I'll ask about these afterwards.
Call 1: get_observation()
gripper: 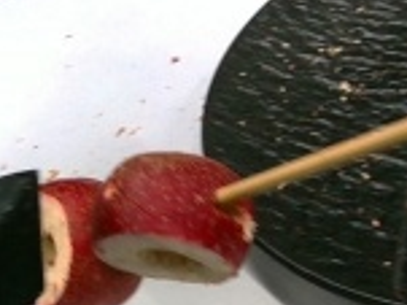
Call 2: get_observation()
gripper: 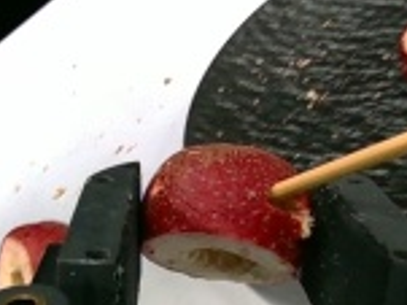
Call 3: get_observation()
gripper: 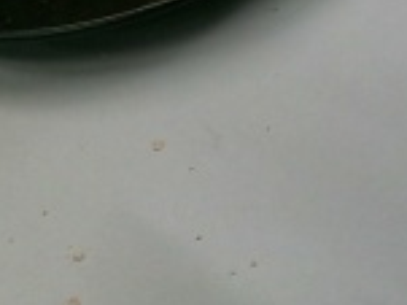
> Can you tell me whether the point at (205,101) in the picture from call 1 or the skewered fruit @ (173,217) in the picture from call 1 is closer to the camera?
The skewered fruit @ (173,217) in the picture from call 1 is nearer.
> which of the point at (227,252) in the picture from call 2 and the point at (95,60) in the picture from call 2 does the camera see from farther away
I think the point at (95,60) in the picture from call 2.
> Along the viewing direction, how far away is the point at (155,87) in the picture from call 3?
The camera is 18.4 cm from the point at (155,87) in the picture from call 3.
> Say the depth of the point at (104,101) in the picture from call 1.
32.2 cm.
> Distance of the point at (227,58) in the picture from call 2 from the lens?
That's 29.1 cm.
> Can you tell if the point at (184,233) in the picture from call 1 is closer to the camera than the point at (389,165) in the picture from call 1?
yes
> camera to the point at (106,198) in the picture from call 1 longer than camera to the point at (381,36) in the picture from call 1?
no
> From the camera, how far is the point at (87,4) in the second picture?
50.1 cm or so.
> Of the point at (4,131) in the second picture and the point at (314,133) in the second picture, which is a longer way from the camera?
The point at (4,131) in the second picture.
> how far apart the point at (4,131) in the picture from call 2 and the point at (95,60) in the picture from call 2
About 8.2 cm.
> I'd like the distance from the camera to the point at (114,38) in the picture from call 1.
Depth: 36.6 cm.
